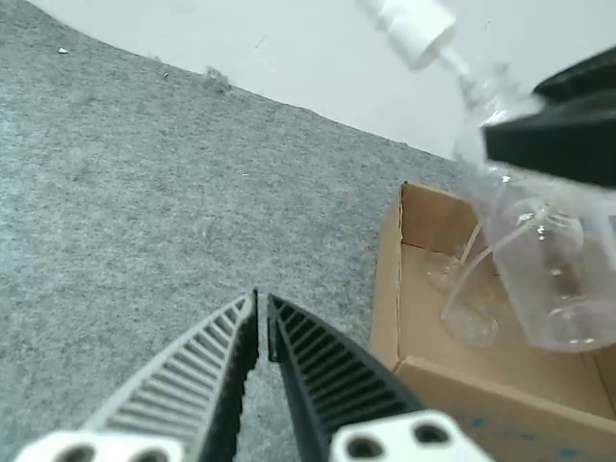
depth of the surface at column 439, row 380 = 0.183 m
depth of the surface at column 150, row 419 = 0.080 m
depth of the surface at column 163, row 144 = 0.357 m
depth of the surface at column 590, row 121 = 0.103 m
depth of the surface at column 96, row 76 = 0.418 m
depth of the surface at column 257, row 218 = 0.313 m
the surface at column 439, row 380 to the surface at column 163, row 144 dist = 0.280 m
